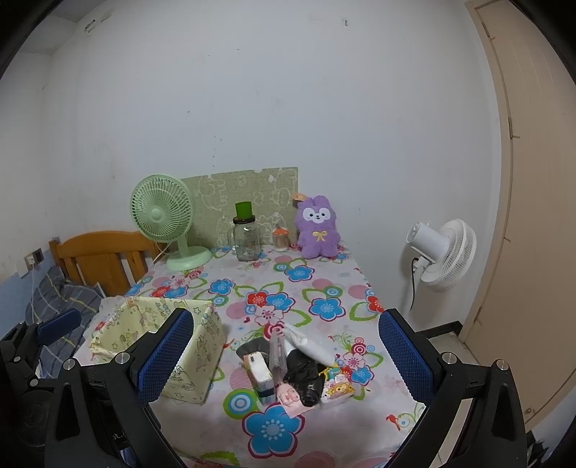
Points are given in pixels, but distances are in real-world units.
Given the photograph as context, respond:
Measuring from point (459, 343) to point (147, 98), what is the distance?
6.965ft

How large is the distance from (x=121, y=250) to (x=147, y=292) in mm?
443

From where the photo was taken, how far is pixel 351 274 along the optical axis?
60.4 cm

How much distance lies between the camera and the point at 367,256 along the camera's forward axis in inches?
34.62

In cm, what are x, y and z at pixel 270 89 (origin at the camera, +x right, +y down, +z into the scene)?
(-5.5, -55.0, 63.4)

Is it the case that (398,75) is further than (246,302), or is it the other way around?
(398,75)

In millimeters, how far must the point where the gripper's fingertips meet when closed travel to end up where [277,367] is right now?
193

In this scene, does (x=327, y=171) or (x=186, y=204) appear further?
(x=327, y=171)

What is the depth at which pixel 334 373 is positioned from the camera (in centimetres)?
28.8

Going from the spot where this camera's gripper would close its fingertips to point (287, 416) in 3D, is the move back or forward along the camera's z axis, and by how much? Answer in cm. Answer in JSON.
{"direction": "forward", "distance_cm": 11.6}

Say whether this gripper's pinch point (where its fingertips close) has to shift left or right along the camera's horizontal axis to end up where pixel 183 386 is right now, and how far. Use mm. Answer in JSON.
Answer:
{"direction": "left", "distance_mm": 142}

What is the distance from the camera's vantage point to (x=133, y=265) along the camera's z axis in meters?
0.85

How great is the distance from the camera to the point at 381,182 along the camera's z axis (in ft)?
2.51

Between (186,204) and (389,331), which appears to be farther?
(186,204)

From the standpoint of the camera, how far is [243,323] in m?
0.44

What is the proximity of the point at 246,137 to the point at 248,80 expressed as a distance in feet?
0.74

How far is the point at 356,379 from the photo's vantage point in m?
0.29

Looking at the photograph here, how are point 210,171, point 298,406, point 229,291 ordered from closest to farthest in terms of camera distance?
point 298,406
point 229,291
point 210,171

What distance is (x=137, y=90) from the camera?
1.906 feet

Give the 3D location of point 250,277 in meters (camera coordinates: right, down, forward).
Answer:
(-0.102, 0.088, 0.620)

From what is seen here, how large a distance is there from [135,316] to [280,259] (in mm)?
470

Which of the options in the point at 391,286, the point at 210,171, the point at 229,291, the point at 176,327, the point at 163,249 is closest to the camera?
the point at 176,327

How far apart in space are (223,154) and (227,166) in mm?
46

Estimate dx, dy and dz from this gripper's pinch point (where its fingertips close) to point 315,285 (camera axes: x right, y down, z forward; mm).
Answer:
(75, 63, 435)

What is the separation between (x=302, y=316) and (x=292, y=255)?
308 millimetres

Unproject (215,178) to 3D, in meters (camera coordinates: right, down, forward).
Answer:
(-0.258, -0.251, 0.754)

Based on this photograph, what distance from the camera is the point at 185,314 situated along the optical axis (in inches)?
3.96
